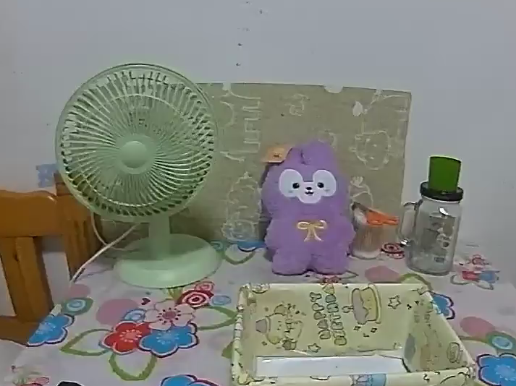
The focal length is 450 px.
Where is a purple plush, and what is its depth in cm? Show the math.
Position in the image: (306, 189)
Edge pixels: (267, 210), (349, 205)
Span in pixels = √((349 - 267)² + (210 - 205)²) = 82 px
Real span ≈ 13.0 cm
Distance = focal length × real span / span in pixels = 450 × 13.0 / 82 = 71.3 cm
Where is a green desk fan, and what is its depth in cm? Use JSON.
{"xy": [137, 130], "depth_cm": 51.4}
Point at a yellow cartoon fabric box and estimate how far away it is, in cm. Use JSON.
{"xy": [330, 365], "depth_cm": 46.8}
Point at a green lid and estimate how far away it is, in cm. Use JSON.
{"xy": [443, 169], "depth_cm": 64.3}
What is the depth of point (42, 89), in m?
0.683
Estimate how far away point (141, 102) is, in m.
0.504
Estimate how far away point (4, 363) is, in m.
0.574
